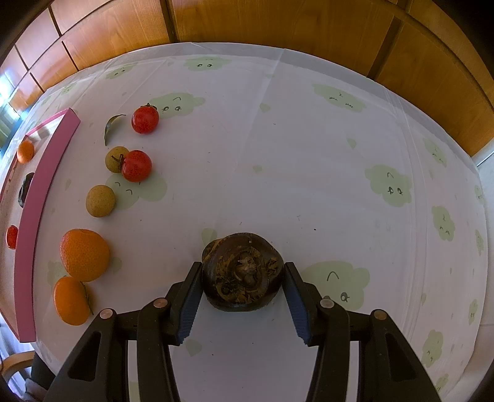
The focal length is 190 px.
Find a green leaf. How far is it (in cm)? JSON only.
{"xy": [112, 119], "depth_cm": 15.5}
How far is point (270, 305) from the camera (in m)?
0.114
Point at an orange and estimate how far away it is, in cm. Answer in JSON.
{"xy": [85, 251], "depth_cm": 9.2}
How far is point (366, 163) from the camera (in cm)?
14.9
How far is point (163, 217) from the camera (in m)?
0.132
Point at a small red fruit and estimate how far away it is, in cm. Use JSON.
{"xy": [146, 116], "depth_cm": 14.3}
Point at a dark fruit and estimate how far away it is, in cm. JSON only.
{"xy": [242, 268], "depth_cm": 10.1}
